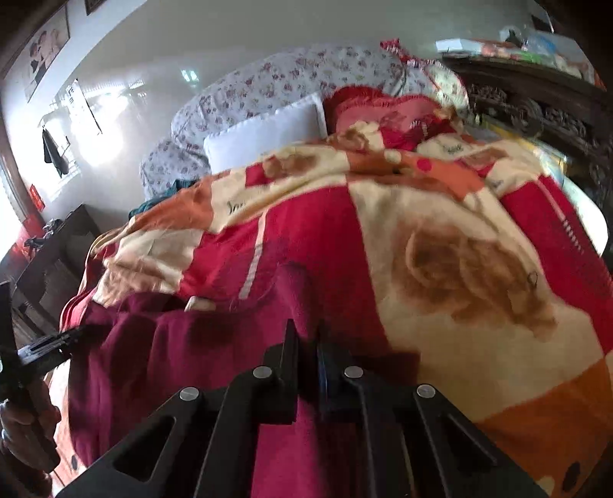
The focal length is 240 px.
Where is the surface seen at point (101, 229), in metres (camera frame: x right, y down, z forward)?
(-1.560, -0.273, 1.324)

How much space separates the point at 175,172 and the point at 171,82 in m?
0.536

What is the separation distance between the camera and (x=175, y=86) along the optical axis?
2.465ft

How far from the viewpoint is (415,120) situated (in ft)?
1.574

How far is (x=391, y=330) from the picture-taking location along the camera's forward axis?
0.178 meters

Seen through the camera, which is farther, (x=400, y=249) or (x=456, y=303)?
(x=400, y=249)

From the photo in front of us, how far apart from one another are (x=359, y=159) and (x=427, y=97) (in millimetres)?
464

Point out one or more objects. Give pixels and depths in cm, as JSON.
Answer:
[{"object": "red cushion", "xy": [383, 111], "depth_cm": 55.1}]

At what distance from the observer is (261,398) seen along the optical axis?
0.069 meters

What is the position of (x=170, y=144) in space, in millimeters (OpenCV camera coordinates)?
(-517, -471, 731)

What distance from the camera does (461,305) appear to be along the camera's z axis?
176mm

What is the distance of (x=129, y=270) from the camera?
0.330 meters

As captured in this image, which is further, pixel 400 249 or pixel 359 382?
pixel 400 249

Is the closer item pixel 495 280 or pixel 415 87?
pixel 495 280

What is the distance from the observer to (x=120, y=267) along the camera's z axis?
0.342m

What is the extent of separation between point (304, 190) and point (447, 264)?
0.706ft

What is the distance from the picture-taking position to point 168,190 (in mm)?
756

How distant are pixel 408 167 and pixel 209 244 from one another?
36.8 cm
